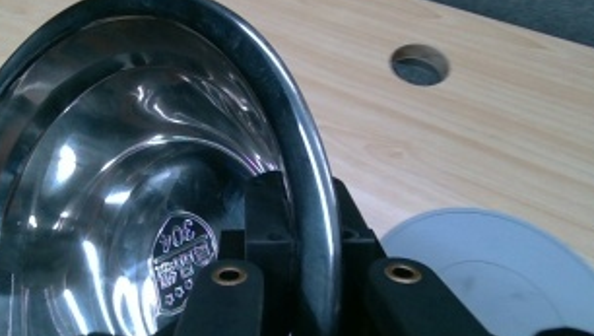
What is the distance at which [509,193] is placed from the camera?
308 mm

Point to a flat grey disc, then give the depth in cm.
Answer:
(505, 272), 27.2 cm

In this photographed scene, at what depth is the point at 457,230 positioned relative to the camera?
0.938 ft

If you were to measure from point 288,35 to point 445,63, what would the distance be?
0.138 metres

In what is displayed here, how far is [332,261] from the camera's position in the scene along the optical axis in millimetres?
74

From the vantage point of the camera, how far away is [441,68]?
37.5 cm

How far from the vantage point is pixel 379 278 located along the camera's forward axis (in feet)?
0.230

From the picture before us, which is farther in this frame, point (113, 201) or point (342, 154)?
point (342, 154)

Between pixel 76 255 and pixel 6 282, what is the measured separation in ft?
0.089

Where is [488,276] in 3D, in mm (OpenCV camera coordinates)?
(117, 67, 270)

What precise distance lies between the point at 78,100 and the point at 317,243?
12.9 cm

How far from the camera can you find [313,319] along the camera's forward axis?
0.073m

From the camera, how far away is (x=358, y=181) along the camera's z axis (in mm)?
307

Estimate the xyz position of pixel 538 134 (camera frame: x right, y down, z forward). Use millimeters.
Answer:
(181, -25, 336)

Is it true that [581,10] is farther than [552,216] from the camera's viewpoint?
Yes

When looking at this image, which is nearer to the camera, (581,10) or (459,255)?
(459,255)

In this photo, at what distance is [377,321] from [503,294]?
234 millimetres

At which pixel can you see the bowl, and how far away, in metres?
(99,197), 0.168 metres

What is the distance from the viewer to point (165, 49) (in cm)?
12.9
